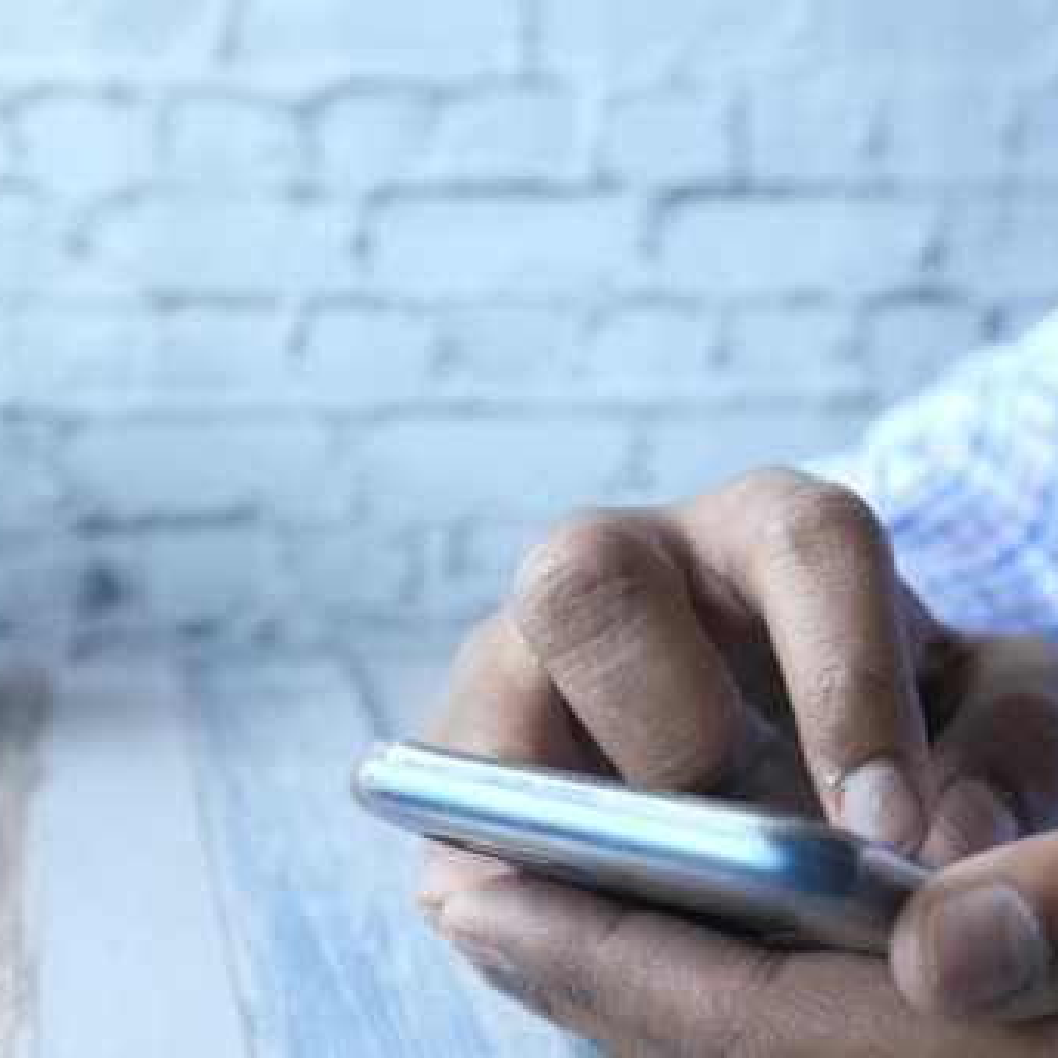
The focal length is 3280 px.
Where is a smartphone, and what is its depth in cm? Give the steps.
Location: (651, 842)
Endpoints: (354, 774), (898, 904)
Size in the image = sqrt((898 - 354)^2 + (904 - 774)^2) = 559 px
Physical size ≈ 12.5 cm
Distance = focal length * physical size / size in the image = 3280 * 12.5 / 559 = 73.3 cm
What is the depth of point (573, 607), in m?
0.881
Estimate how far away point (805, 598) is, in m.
0.866
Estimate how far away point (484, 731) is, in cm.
93.6
